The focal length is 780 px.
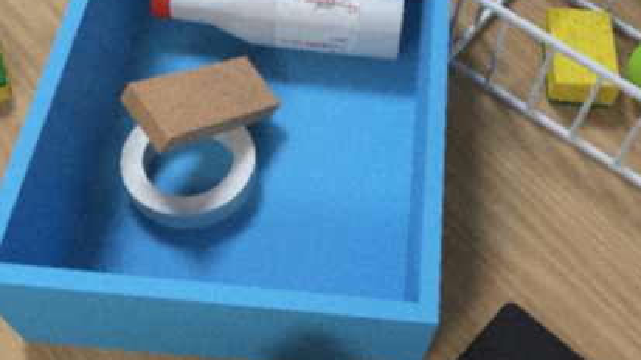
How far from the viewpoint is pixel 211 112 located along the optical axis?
2.116ft

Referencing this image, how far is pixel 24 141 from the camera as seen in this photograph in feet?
1.850

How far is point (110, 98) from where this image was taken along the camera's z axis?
28.07 inches

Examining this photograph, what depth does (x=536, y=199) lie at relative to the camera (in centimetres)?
68.3

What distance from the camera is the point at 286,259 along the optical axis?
64.8 centimetres

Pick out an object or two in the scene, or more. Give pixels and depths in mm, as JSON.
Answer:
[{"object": "bottle", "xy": [292, 16], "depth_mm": 712}]

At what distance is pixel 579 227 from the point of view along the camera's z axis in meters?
0.669

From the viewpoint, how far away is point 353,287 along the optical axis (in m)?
0.636

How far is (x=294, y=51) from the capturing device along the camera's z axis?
0.758 metres
